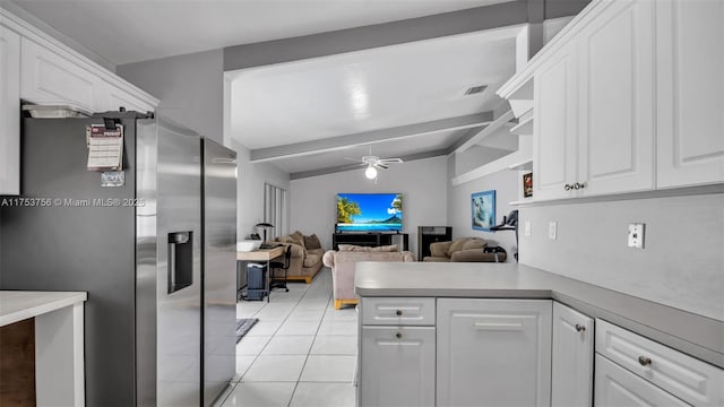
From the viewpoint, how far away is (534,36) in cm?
253

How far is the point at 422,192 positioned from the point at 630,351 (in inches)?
330

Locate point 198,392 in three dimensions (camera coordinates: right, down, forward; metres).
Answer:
(-1.01, 1.17, 2.11)

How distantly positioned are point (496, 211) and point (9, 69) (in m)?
6.09

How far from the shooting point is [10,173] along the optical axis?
159 centimetres

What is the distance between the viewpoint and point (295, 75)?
3.39 metres

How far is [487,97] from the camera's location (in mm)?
5094

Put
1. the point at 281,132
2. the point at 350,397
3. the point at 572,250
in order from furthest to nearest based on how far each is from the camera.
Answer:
1. the point at 281,132
2. the point at 350,397
3. the point at 572,250

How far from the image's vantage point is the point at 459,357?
1.65 meters

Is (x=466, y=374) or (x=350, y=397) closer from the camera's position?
(x=466, y=374)

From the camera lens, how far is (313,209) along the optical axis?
947 cm

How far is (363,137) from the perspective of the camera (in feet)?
19.9

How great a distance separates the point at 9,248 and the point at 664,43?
288 centimetres

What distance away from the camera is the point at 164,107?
2816mm

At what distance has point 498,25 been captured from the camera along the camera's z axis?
104 inches

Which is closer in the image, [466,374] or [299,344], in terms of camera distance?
[466,374]

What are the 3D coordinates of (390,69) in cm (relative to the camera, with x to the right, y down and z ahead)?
(30, -138, 352)

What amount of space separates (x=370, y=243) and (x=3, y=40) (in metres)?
7.96

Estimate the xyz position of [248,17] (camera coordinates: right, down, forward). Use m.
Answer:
(-0.81, -1.32, 2.43)

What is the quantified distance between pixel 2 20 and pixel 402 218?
8.38 m

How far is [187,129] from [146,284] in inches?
34.9

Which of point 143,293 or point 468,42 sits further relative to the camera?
point 468,42

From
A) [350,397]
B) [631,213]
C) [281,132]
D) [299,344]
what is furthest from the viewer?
[281,132]
